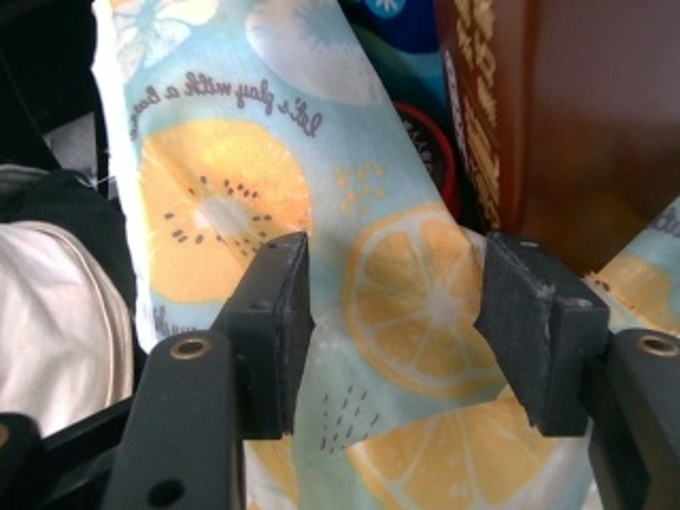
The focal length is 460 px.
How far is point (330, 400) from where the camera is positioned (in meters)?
0.100

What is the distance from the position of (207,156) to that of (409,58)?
6.4 centimetres

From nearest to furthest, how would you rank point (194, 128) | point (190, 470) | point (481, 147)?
point (190, 470) < point (481, 147) < point (194, 128)

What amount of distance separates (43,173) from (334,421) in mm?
383

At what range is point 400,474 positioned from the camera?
0.370 ft

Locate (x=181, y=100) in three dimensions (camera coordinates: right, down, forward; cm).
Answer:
(-4.3, -4.2, 12.8)

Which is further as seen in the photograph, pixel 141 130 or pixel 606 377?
pixel 141 130

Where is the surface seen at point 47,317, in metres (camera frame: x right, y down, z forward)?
(-0.140, 0.030, 0.231)

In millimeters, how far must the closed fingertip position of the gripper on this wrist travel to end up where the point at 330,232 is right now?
23

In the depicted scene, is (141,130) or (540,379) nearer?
(540,379)

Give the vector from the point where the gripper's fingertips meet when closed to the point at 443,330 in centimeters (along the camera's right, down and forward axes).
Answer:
(0.7, 1.1, -0.6)

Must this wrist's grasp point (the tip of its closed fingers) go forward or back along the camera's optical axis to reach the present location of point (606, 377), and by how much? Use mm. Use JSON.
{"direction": "back", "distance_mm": 46}

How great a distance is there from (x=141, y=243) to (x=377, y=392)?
71 millimetres

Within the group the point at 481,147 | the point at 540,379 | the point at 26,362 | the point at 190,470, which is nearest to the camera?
the point at 190,470

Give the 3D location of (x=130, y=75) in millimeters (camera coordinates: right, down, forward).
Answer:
(-53, -46, 120)

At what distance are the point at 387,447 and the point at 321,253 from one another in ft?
0.153

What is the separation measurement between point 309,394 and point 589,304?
0.059 metres

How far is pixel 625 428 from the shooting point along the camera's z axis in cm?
6.0

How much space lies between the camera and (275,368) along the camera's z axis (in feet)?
0.239

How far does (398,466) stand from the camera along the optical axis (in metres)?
0.110

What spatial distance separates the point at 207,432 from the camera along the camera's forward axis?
52 mm

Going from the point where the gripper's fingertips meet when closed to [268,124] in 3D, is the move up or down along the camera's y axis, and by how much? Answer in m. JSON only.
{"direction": "up", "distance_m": 0.042}

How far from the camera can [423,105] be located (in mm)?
141

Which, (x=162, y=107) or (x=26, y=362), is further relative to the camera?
(x=26, y=362)

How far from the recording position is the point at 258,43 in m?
0.127

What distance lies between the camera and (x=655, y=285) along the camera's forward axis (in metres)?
0.089
